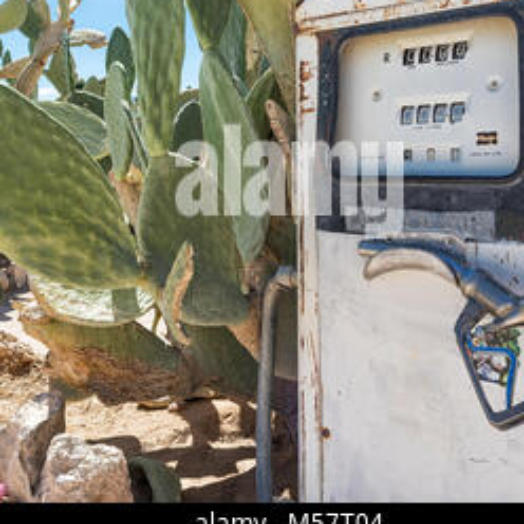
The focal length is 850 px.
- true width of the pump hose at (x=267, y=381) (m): 0.03
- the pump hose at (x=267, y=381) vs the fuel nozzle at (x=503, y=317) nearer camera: fuel nozzle
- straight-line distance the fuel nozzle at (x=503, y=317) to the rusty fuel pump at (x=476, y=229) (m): 0.17
